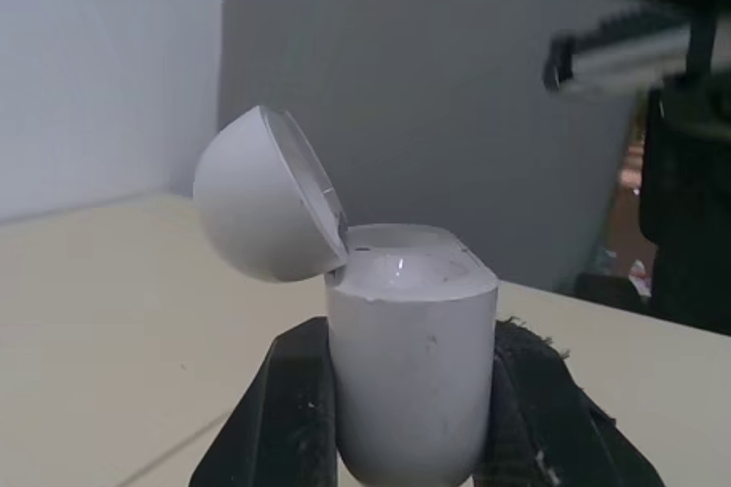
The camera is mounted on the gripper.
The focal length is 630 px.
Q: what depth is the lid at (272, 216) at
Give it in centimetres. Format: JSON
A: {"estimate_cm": 7.1}
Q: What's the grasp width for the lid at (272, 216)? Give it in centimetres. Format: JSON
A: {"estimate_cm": 1.6}
